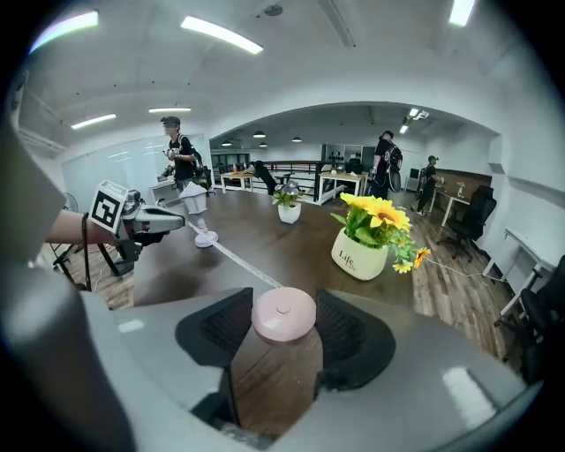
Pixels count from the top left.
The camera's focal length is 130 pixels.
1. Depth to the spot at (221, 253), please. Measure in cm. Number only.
34.4
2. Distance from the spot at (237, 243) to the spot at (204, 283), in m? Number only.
0.164
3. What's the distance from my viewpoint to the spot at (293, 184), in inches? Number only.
19.0
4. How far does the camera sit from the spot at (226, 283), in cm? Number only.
25.2
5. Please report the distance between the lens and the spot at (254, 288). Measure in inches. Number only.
9.7
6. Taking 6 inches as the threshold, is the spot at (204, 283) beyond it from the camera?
yes
